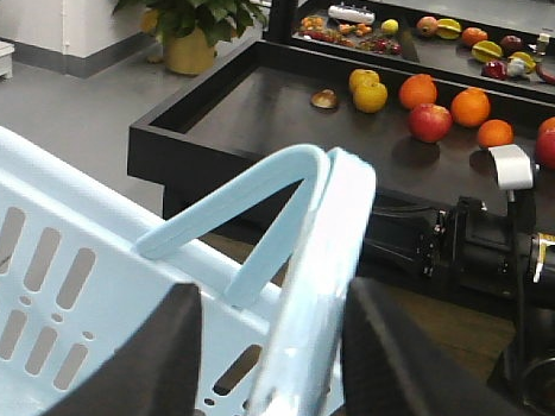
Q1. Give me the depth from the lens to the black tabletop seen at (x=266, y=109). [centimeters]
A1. 133.5

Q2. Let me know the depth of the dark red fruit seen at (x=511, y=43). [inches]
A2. 78.9

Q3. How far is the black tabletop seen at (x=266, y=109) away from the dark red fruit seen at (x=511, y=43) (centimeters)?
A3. 111.8

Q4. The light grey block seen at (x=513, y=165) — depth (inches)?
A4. 17.1

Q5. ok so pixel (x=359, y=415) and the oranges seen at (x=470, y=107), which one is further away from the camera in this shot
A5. oranges seen at (x=470, y=107)

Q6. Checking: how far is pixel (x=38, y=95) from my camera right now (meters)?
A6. 2.709

